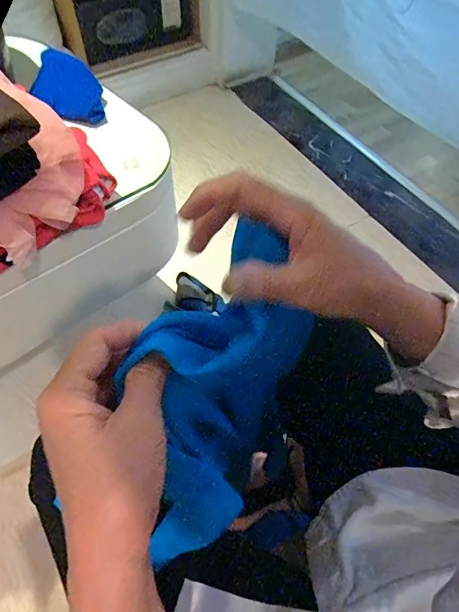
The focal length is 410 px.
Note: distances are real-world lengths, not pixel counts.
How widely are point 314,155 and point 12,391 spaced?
1.235 meters

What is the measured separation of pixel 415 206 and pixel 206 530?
50.06 inches

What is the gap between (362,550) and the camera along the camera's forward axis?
12.85 inches

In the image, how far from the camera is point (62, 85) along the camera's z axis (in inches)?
24.37

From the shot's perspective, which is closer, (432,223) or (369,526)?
(369,526)

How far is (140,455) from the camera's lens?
0.210 metres

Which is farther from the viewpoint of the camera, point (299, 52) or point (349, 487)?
point (299, 52)

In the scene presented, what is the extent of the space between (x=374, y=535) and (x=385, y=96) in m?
1.300

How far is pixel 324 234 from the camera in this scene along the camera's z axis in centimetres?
25.4

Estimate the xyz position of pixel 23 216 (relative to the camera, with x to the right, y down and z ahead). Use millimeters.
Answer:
(-214, -93, 430)

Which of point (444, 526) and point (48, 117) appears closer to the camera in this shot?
point (444, 526)

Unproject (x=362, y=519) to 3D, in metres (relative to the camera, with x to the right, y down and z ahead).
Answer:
(0.114, 0.183, 0.356)

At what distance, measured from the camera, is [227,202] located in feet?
0.837

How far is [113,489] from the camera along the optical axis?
19.5 cm

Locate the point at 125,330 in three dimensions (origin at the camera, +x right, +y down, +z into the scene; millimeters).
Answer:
(-61, 14, 242)

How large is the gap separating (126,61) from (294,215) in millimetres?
1653

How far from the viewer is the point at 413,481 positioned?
1.243 ft

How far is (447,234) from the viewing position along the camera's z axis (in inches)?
49.48

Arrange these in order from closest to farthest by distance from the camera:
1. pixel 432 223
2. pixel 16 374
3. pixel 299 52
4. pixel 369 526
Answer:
pixel 369 526
pixel 16 374
pixel 432 223
pixel 299 52

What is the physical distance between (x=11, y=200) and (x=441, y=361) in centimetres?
41.9

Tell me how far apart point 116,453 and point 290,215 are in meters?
0.166

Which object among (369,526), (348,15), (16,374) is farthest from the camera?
(348,15)

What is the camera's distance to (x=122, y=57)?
1576mm
